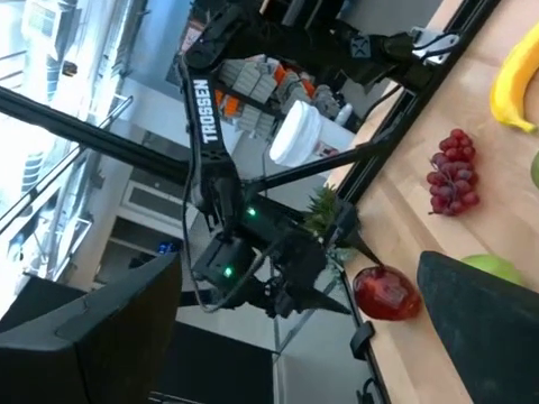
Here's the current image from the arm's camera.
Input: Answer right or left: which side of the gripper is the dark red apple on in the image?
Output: Right.
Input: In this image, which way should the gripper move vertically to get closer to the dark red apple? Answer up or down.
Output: Down.
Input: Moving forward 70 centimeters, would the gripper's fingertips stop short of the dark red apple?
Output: No.
